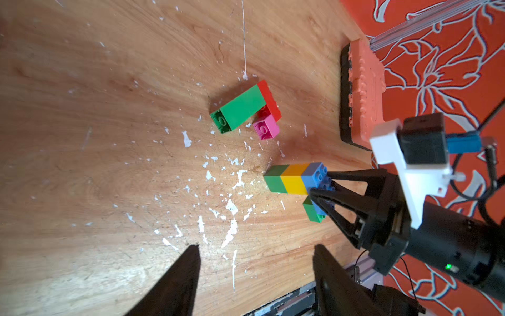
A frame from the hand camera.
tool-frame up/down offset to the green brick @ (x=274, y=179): 7.4 cm down
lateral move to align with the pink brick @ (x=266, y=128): 1.7 cm to the right
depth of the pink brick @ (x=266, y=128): 28.0 cm
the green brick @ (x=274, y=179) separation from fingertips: 18.9 cm
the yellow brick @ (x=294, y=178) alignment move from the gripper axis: 5.6 cm to the right; 5.6 cm down
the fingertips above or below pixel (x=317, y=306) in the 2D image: above
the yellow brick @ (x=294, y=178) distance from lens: 25.3 cm
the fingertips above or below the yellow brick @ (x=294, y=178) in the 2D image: below
